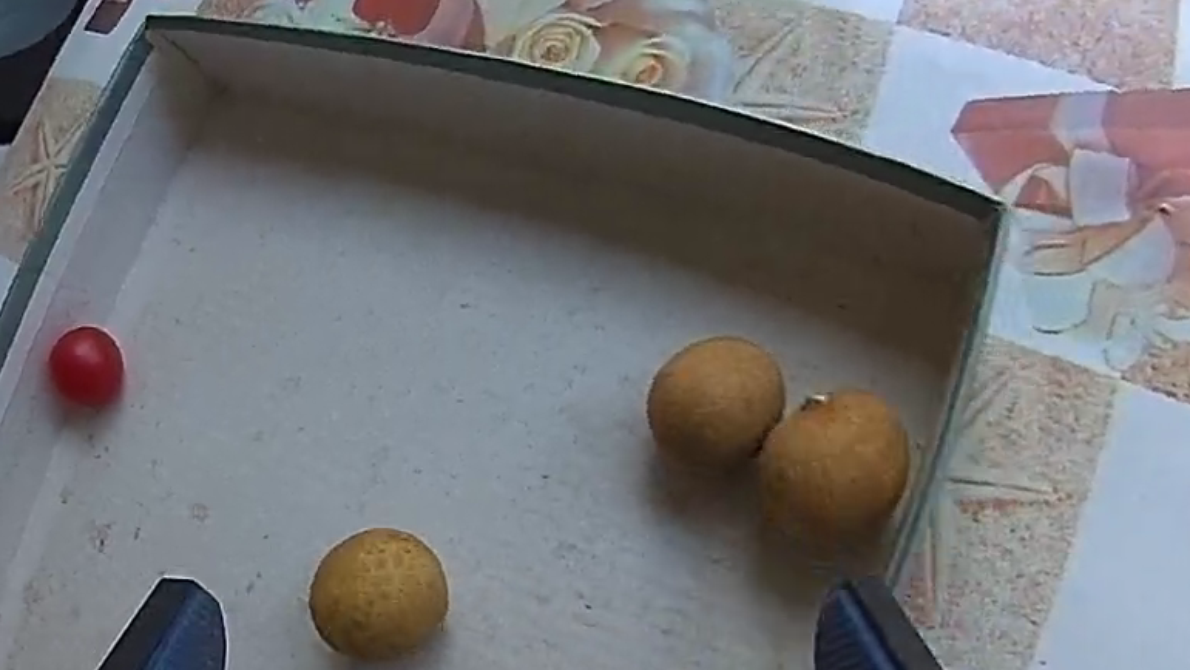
Making a two-panel strip of the brown round fruit at [835, 466] and the tan round fruit at [382, 585] arranged as they are in the photo, which panel goes on the left, the brown round fruit at [835, 466] or the tan round fruit at [382, 585]?

the tan round fruit

If the tan round fruit at [382, 585] is the target, which direction of camera turn would worsen the aim, left or right?

right

If you had to point to where the brown round fruit at [835, 466] isn't, would you point left or right of centre?

left

